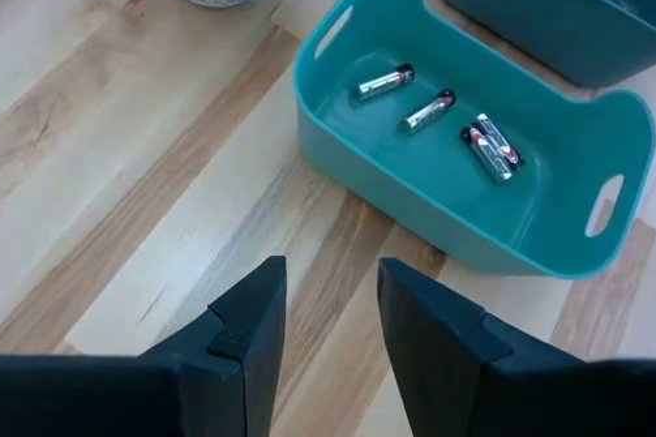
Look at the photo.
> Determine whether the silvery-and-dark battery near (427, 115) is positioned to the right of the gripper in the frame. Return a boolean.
true
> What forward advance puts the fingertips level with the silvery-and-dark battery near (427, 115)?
around 218 millimeters
